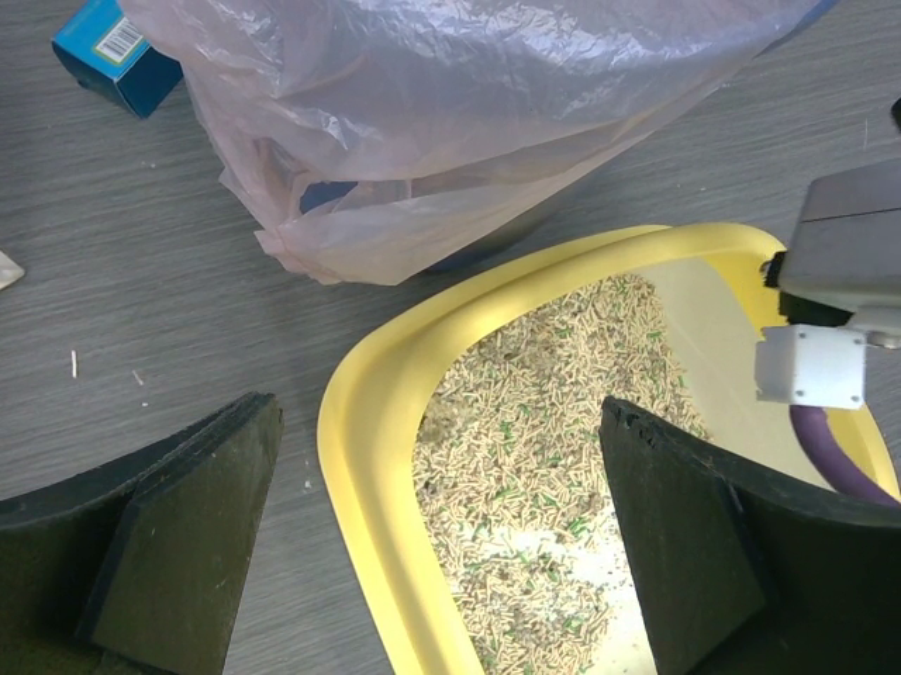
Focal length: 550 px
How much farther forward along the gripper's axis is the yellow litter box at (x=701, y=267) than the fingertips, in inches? 6.8
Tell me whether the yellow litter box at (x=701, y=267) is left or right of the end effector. right
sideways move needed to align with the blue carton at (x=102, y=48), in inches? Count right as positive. -8.4
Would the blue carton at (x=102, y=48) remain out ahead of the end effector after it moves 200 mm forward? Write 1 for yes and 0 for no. 1
